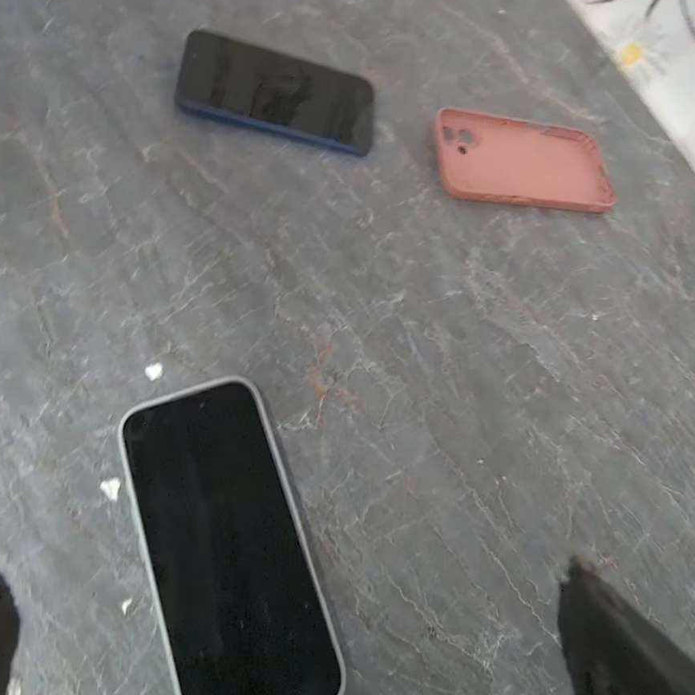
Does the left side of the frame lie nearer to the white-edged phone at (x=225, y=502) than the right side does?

yes

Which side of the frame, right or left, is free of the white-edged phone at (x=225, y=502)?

right

